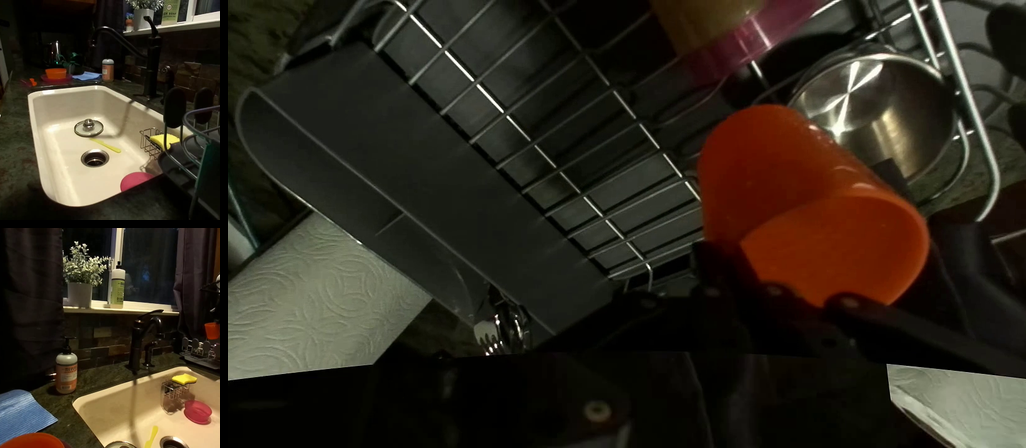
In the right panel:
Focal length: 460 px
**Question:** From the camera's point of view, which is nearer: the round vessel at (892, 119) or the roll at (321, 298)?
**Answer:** the round vessel

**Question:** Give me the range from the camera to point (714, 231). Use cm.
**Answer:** 17 cm

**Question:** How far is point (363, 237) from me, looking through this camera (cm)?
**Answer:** 32 cm

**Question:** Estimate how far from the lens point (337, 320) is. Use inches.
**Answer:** 16 in

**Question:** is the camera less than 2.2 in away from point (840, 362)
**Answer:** no

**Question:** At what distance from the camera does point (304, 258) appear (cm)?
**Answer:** 40 cm

